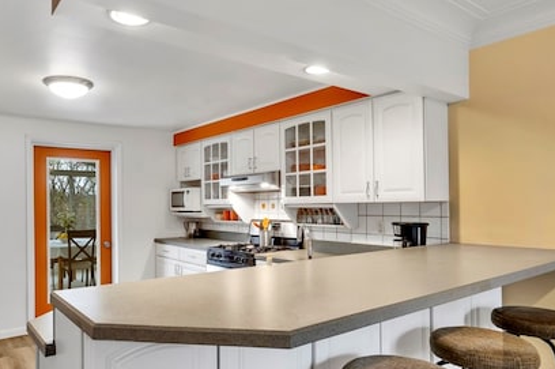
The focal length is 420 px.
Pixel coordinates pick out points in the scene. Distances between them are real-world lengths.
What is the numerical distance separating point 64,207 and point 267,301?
3950 millimetres

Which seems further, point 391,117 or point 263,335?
point 391,117

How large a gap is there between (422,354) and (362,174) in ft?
4.78

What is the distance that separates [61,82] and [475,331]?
2.94m

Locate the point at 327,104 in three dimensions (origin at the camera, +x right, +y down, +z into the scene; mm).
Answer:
(384, -640, 3481)

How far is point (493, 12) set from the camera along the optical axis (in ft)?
8.51

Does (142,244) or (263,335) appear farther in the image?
(142,244)

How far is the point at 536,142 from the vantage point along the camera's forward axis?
2635 millimetres

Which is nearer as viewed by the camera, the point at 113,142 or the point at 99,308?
the point at 99,308

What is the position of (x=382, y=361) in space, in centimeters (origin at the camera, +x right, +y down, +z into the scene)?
(38, 64, 155)

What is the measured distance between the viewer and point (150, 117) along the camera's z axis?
4.45 m

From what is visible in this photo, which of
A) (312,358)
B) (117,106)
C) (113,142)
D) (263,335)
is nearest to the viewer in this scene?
(263,335)

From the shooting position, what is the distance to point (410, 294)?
4.80 feet

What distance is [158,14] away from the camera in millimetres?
1480

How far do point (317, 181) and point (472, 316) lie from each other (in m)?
1.57

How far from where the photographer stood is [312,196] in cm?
360

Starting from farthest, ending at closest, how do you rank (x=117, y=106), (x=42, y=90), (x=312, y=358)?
(x=117, y=106) > (x=42, y=90) > (x=312, y=358)

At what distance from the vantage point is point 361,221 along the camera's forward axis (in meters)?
3.68

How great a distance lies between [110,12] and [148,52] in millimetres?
928

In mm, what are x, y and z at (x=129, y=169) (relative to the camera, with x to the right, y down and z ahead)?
(-1783, -178, 4917)

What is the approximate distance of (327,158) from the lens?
3.49 meters

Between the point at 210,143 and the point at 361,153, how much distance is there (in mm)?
2089

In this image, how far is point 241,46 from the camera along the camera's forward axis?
6.08ft
